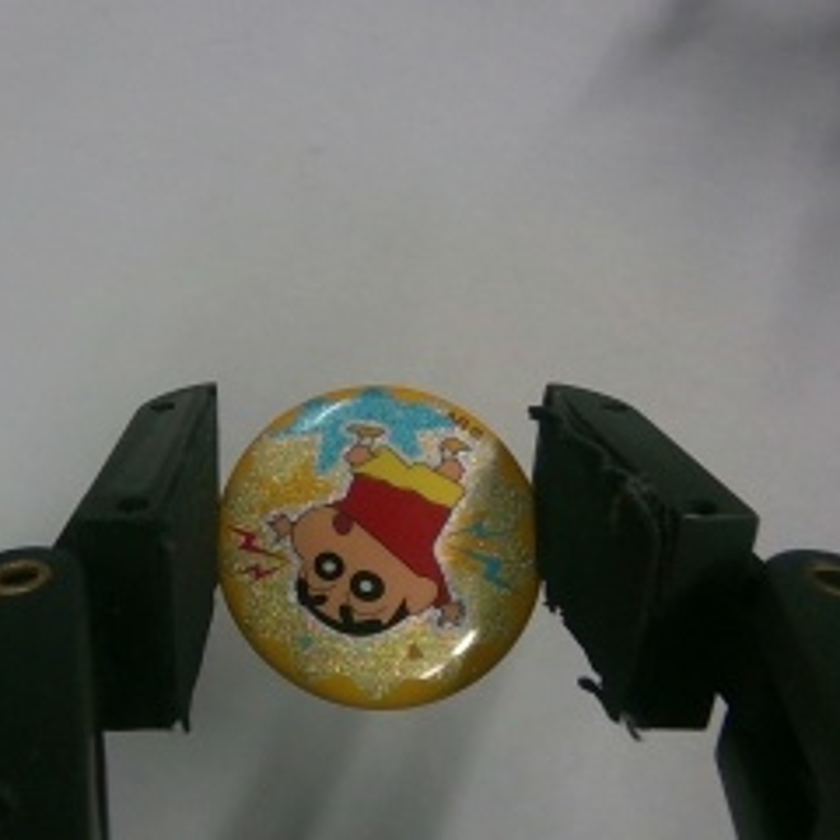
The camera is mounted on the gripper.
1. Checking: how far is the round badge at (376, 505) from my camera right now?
Approx. 9.0 cm.
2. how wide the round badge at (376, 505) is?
Approx. 3.7 cm.
